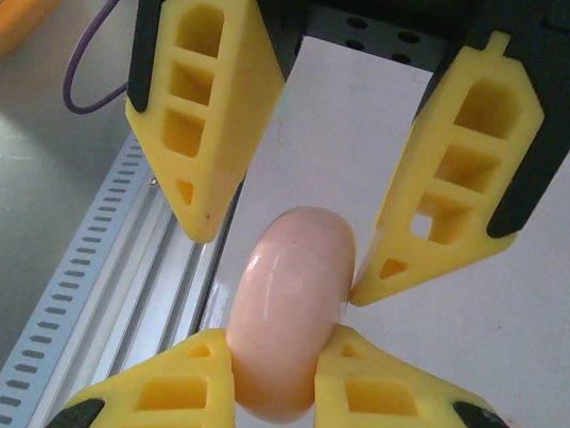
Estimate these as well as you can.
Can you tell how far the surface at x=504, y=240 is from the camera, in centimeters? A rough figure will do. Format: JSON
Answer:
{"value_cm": 9}
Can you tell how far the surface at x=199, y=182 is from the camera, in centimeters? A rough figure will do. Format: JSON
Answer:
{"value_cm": 10}
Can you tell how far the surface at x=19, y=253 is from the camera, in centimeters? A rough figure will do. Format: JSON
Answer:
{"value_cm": 35}
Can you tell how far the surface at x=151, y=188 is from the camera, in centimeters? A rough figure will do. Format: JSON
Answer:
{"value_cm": 38}
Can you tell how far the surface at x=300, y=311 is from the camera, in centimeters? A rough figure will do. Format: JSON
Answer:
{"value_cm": 8}
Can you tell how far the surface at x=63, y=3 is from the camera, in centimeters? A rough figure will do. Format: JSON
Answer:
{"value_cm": 61}
